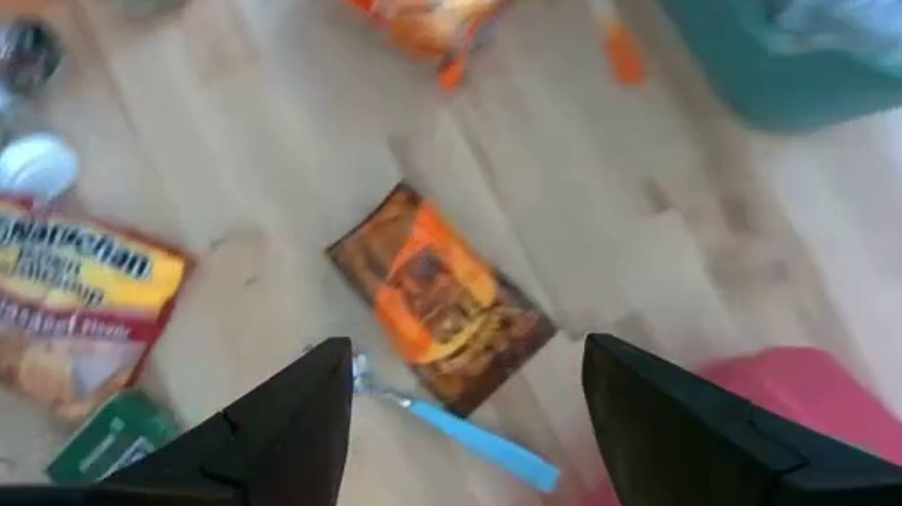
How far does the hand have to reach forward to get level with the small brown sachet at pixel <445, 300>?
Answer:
approx. 19.8 centimetres
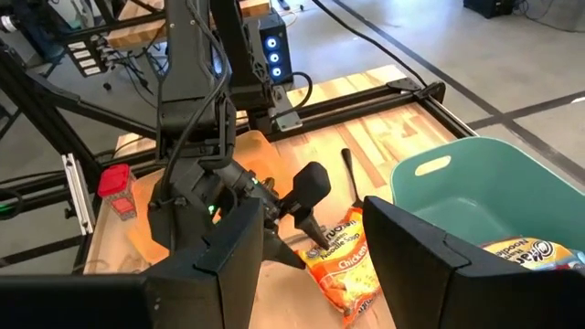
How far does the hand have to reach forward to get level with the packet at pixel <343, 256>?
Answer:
approx. 23.7 centimetres
